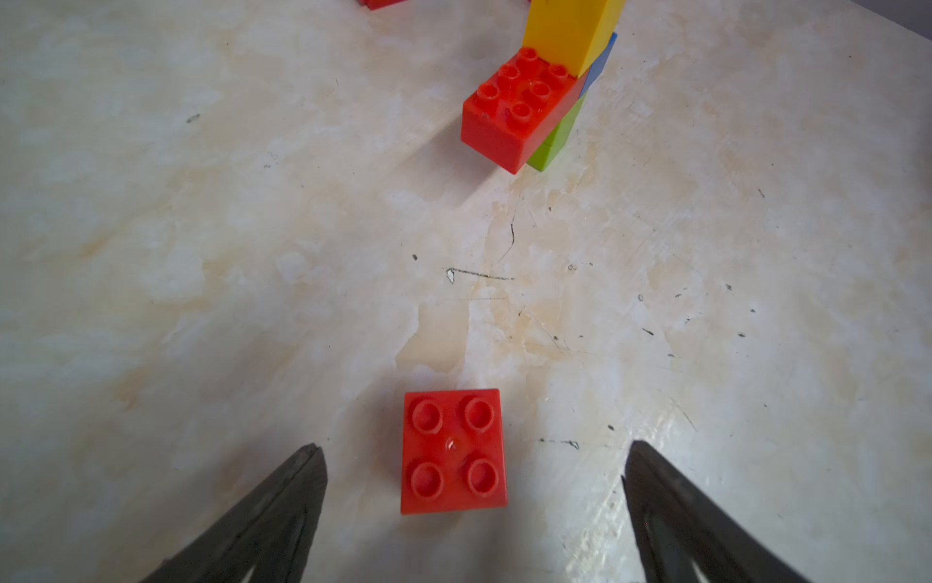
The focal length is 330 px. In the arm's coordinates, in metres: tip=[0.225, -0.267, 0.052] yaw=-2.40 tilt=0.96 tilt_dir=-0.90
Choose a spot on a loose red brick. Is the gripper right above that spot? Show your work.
Loose red brick: pixel (454, 451)
Where the gripper would land: (468, 463)
Offset right in the image ≈ -0.004 m
Offset up in the image ≈ 0.003 m
Image right, in the arm's axes = (cos(yaw), sin(yaw)) = (cos(-2.40), sin(-2.40)) = (-0.737, -0.675)
Image up, in the arm's axes = (-sin(yaw), cos(yaw)) = (0.675, -0.737)
Move = offset right × image right + offset up × image up = -0.004 × (-0.737, -0.675) + 0.003 × (0.675, -0.737) = (0.005, 0.000) m
Goal = tip + move = (0.225, -0.267) + (0.005, 0.000) = (0.230, -0.267) m
Length of the move = √(0.005² + 0.000²) = 0.005 m
Lined up (within 0.02 m)? 0.005 < 0.02, so yes
